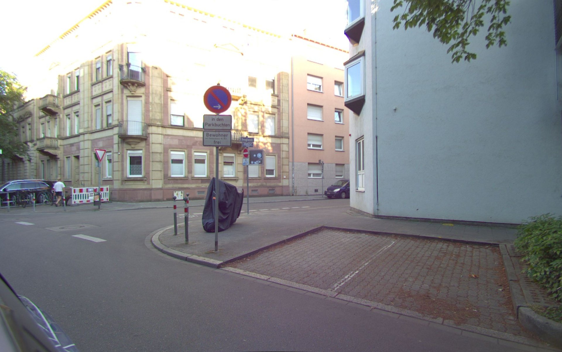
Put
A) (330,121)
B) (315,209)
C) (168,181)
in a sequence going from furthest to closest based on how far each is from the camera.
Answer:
1. (330,121)
2. (168,181)
3. (315,209)

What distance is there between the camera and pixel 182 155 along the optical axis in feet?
69.8

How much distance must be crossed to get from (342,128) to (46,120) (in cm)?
2895

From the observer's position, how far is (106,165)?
21.4 meters

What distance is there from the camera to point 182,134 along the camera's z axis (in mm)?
21165

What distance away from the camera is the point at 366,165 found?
10929 mm

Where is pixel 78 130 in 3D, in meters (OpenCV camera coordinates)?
(-16.75, -3.63, 24.64)

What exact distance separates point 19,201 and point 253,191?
49.2 feet

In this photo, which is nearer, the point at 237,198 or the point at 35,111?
the point at 237,198

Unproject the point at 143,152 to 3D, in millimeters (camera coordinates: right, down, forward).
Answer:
(-9001, -1441, 19785)

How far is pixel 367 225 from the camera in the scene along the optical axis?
860 centimetres

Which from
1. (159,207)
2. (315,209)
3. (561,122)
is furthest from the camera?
(159,207)

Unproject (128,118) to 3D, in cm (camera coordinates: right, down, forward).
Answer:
(-1012, -373, 1989)

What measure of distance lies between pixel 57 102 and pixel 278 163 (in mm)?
20022

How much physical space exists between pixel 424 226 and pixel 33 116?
36.8 metres

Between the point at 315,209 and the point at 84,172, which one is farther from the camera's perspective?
the point at 84,172

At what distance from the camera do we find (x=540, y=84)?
7596 millimetres

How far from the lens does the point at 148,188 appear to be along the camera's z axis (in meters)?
19.8

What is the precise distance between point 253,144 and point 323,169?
1421cm

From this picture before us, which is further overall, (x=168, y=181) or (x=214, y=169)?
(x=214, y=169)

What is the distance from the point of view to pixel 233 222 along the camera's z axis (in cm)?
921

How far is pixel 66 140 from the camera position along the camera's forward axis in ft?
82.8

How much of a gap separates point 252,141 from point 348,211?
521 cm
